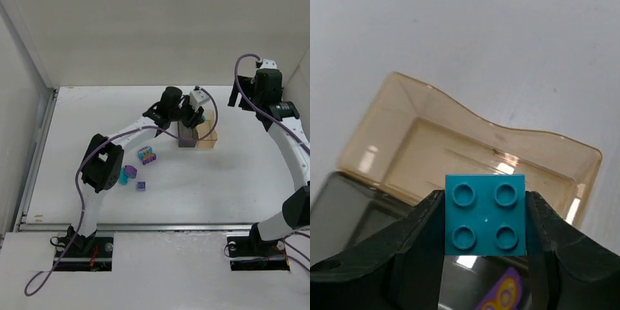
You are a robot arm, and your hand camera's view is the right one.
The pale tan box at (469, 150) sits 15.3 centimeters from the gripper's fingertips.
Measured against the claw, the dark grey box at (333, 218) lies left.
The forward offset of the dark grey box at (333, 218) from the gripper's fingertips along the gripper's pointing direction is 4.1 centimeters.
